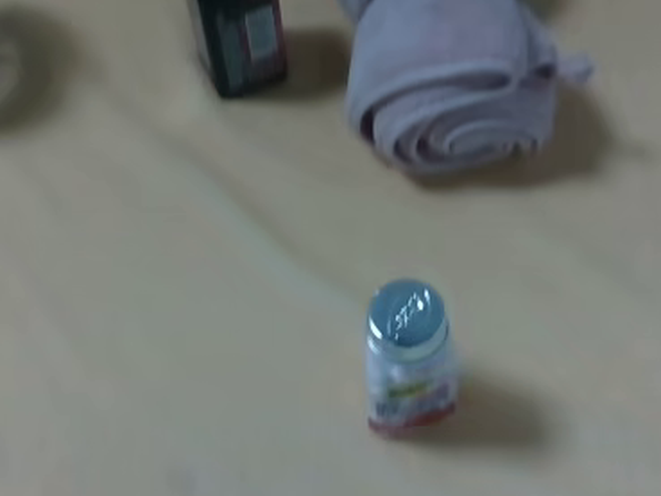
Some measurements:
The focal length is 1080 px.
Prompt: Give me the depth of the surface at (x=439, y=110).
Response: The surface at (x=439, y=110) sits about 19.9 inches away.

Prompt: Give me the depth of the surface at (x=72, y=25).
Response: The surface at (x=72, y=25) sits about 24.6 inches away.

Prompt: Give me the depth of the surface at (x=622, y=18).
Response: The surface at (x=622, y=18) sits about 23.6 inches away.

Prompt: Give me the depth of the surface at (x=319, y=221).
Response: The surface at (x=319, y=221) sits about 21.4 inches away.

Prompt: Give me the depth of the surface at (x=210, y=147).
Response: The surface at (x=210, y=147) sits about 22.6 inches away.

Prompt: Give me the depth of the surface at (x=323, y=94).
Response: The surface at (x=323, y=94) sits about 23.1 inches away.

